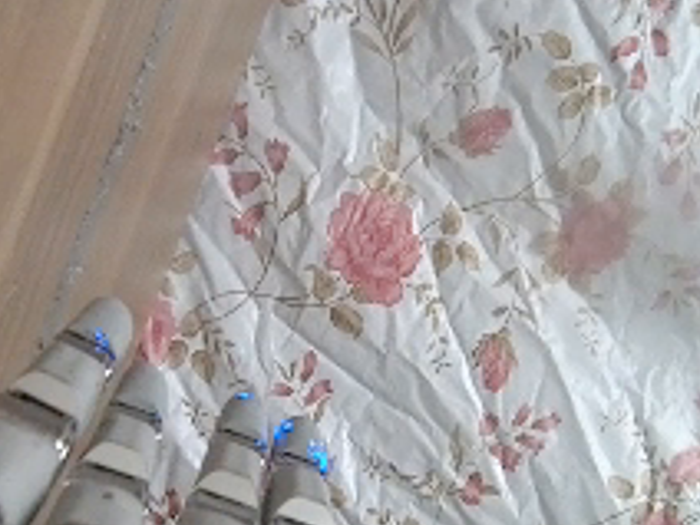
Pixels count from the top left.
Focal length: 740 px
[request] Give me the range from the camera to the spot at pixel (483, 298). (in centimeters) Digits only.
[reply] 60.1
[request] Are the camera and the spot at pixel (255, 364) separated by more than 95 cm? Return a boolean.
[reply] false
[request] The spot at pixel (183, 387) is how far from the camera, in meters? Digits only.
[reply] 0.565
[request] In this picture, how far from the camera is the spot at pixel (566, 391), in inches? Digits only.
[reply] 23.6
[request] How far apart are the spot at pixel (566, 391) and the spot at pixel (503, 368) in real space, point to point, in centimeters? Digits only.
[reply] 5.4
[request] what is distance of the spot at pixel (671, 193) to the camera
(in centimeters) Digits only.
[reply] 61.3
